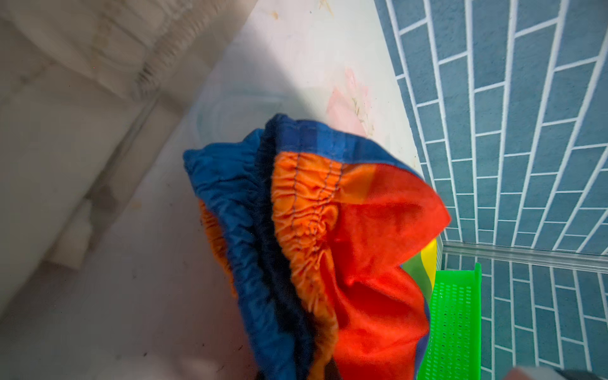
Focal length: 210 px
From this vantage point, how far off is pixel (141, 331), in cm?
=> Maybe 8.8 cm.
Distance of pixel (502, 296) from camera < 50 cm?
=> no
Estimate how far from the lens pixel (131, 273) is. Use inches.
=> 3.4 in.
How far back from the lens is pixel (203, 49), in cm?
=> Looks like 10.5 cm.
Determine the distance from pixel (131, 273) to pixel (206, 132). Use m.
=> 0.067 m
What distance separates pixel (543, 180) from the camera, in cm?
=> I'd say 44.1 cm.
